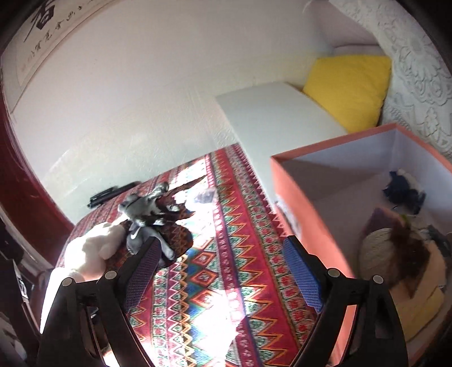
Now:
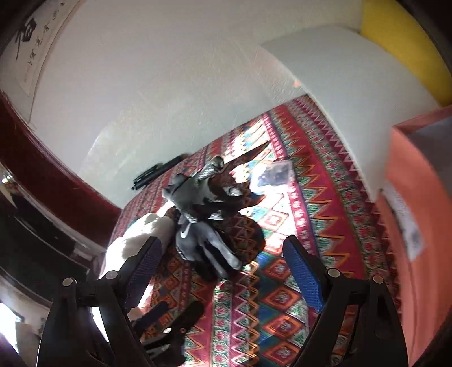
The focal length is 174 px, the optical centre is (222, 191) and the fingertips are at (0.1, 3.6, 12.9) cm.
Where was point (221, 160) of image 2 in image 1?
[167, 185]
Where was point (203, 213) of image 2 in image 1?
[149, 220]
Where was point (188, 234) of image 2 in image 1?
[137, 235]
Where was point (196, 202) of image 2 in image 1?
[145, 214]
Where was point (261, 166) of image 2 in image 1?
[196, 192]
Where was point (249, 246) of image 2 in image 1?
[181, 244]
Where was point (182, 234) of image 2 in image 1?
[132, 236]
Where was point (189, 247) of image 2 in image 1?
[137, 245]
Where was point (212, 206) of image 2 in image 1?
[156, 217]
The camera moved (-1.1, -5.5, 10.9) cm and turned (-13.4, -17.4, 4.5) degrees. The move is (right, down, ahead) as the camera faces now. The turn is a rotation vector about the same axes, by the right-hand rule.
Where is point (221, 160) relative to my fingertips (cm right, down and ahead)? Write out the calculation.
Same point in image 1: (167, 185)
Lens distortion: too large to triangulate
Depth by eye ≈ 36.4 cm
Right of the camera = (x - centre x) · depth / focal length = (221 - 222) · 36.4 / 174 = -0.2 cm
Down from the camera = (y - centre y) · depth / focal length = (160 - 191) · 36.4 / 174 = -6.5 cm
From the fingertips = (right, down, depth) - fingertips = (-0.2, -6.5, 36.4) - (0.1, 3.6, 12.9) = (-0.3, -10.1, 23.5) cm
Between the fingers? no
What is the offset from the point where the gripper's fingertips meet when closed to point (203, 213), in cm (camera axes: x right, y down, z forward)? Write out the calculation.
Same point in image 1: (149, 220)
Lens distortion: too large to triangulate
Depth by eye ≈ 31.5 cm
Right of the camera = (x - centre x) · depth / focal length = (203 - 222) · 31.5 / 174 = -3.4 cm
Down from the camera = (y - centre y) · depth / focal length = (213 - 191) · 31.5 / 174 = 4.0 cm
From the fingertips = (right, down, depth) - fingertips = (-3.4, 4.0, 31.5) - (0.1, 3.6, 12.9) = (-3.5, 0.4, 18.6) cm
Between the fingers? no
